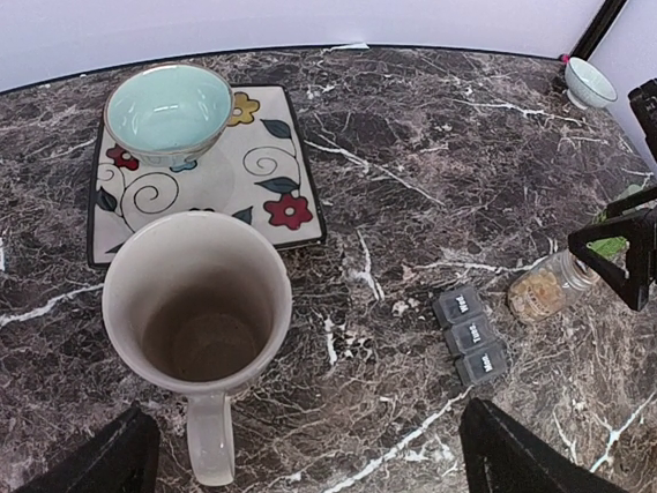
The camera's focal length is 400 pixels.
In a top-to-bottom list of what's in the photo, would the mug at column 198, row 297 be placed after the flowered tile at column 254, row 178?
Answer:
Yes
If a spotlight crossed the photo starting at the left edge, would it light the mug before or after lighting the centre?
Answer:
Before
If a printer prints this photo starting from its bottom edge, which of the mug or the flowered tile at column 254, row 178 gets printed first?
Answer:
The mug
